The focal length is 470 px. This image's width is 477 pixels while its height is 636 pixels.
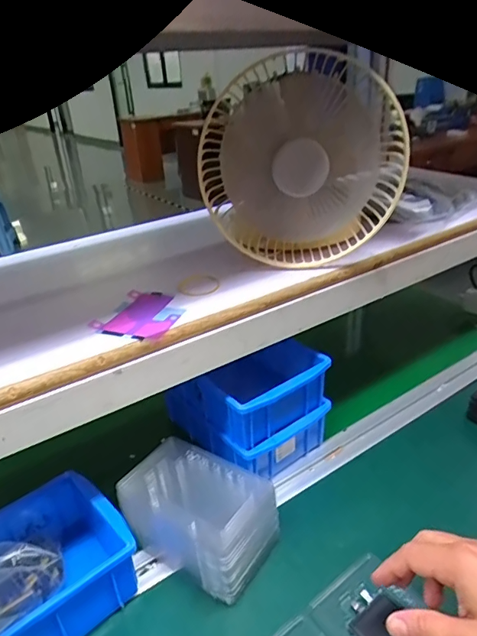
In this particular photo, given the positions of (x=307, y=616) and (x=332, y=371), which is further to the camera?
(x=332, y=371)

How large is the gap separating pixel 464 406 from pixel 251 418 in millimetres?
313

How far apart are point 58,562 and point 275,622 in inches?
7.95

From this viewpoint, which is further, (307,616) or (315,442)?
(315,442)

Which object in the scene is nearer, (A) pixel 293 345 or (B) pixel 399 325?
(A) pixel 293 345

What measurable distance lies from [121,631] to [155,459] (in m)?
0.147

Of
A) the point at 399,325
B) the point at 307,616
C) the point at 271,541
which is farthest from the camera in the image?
the point at 399,325

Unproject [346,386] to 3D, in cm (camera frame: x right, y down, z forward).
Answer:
(25.7, 16.3, 111.9)

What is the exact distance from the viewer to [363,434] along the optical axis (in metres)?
0.607

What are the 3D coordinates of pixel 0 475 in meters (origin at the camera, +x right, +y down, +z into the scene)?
(-0.320, 0.211, 0.633)

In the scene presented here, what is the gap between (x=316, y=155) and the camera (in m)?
0.436

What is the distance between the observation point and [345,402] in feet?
3.715

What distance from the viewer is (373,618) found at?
0.400 m

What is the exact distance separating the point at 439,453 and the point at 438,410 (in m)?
0.055

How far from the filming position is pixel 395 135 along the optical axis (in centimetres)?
46.0

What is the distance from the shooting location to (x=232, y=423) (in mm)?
490

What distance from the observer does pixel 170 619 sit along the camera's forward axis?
40.5 centimetres

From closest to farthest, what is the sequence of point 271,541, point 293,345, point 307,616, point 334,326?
1. point 307,616
2. point 271,541
3. point 293,345
4. point 334,326

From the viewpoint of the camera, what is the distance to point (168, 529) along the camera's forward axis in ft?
1.412

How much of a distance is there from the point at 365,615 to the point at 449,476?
25.7 centimetres

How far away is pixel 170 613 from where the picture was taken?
41.0cm

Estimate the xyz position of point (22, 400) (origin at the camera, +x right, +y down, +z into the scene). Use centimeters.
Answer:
(-15.6, 5.9, 33.9)

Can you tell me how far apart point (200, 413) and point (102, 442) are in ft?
0.629
